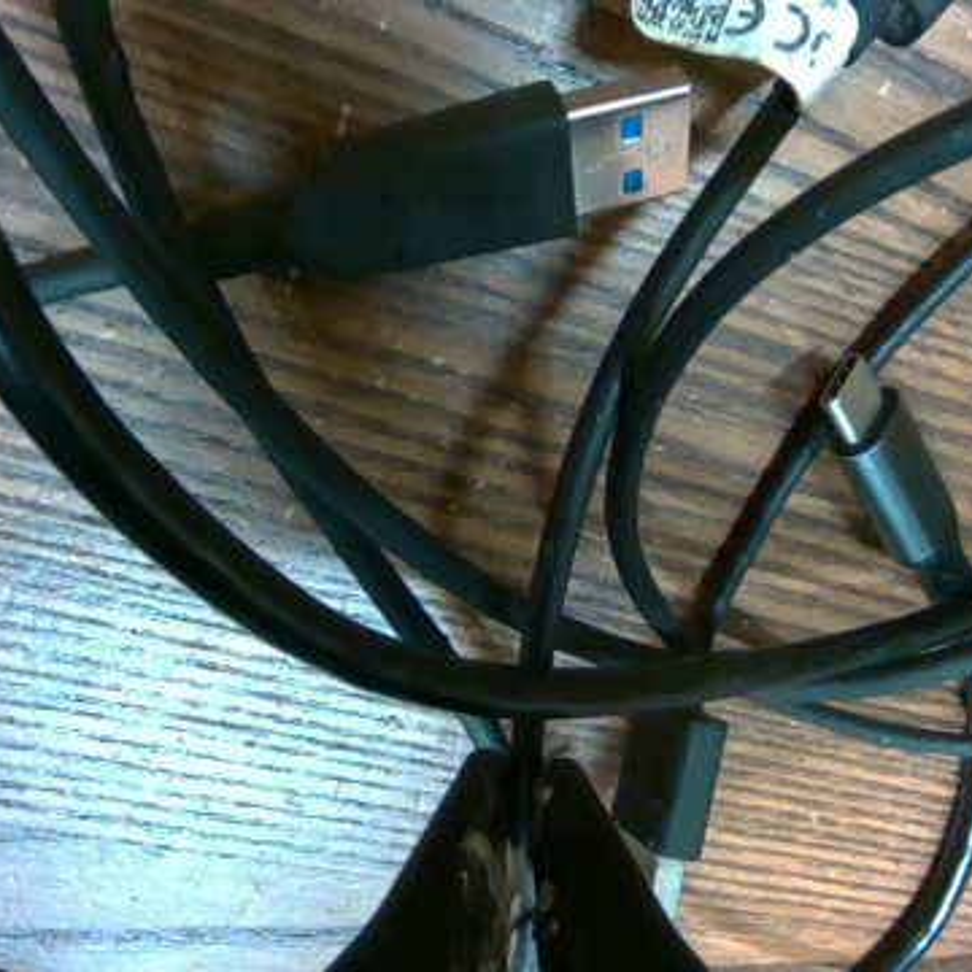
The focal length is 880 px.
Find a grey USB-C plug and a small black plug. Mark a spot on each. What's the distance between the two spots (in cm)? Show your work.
Grey USB-C plug: pixel (889, 465), depth ≈ 10.3 cm
Small black plug: pixel (673, 778), depth ≈ 11.2 cm
Gap in the image plane ≈ 4.7 cm
Depth gap = 11.2 − 10.3 = 0.9 cm
Straight-line distance = √(gap in the image plane² + depth gap²) = √(4.7² + 0.9²) = 4.8 cm
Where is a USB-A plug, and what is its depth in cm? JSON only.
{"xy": [476, 166], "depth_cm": 8.5}
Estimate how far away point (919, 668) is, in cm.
11.4
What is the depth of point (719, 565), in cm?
11.6
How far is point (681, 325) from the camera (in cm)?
10.0
